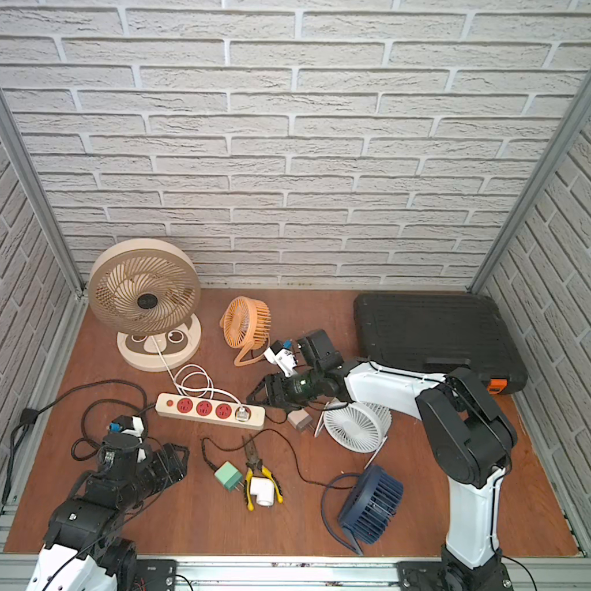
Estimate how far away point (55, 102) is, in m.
0.868
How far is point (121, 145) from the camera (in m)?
0.937
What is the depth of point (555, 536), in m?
0.816
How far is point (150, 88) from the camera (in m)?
0.846
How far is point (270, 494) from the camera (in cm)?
83.6
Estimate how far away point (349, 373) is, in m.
0.716
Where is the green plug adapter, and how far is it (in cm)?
(227, 474), 85.9 cm
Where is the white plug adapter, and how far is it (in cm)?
(263, 488), 84.2 cm
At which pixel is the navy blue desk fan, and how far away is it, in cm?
(370, 504), 71.9 cm
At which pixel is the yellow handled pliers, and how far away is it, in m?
(253, 465), 0.886 m
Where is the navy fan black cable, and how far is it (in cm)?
(347, 473), 88.6 cm
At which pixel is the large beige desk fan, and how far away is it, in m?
(147, 291), 0.873 m
